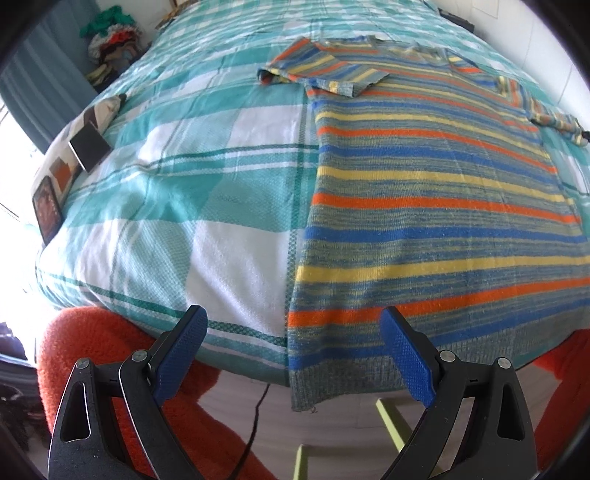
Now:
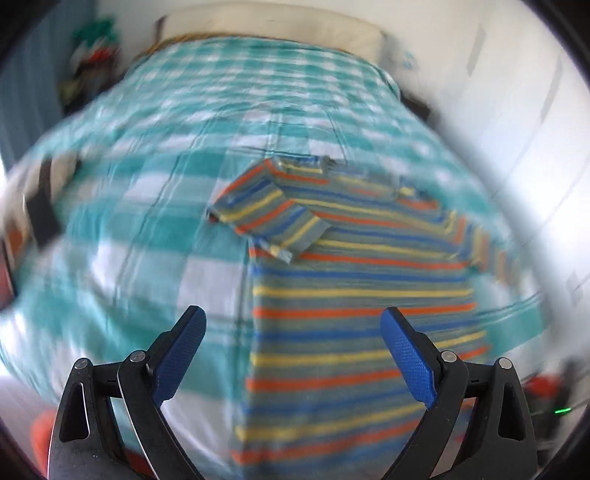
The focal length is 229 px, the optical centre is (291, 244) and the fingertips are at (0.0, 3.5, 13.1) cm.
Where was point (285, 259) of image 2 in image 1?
[347, 91]
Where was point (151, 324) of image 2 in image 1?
[197, 168]
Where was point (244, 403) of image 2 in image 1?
[308, 227]
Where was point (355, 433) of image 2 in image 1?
[466, 282]
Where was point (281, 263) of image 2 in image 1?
[344, 97]
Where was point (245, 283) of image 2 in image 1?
[306, 116]
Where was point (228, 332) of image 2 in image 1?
[289, 156]
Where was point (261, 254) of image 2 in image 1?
[320, 92]
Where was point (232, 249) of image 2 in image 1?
[289, 96]
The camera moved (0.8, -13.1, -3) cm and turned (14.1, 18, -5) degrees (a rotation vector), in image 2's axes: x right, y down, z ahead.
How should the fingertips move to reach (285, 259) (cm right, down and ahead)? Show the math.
Match in image 1: (347, 91)
Lens distortion: too large to triangulate
Estimated depth ≈ 29.6 cm
Right of the camera = (x - centre x) × depth / focal length = (285 - 291) × 29.6 / 229 = -0.8 cm
Down from the camera = (y - centre y) × depth / focal length = (259 - 244) × 29.6 / 229 = 1.9 cm
From the fingertips = (right, down, depth) - fingertips = (-0.8, 1.9, 29.6) - (0.0, 3.5, 13.1) = (-0.8, -1.6, 16.5) cm
Would closing now pinch that exact spot? no
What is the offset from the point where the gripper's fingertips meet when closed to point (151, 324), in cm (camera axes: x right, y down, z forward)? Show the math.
Match in image 1: (197, 168)
Lens distortion: too large to triangulate
Estimated depth ≈ 21.7 cm
Right of the camera ≈ -16.3 cm
Down from the camera ≈ 9.2 cm
From the fingertips = (right, down, depth) - fingertips = (-16.3, 9.2, 21.7) - (0.0, 3.5, 13.1) = (-16.3, 5.7, 8.6) cm
Would closing now pinch that exact spot? no
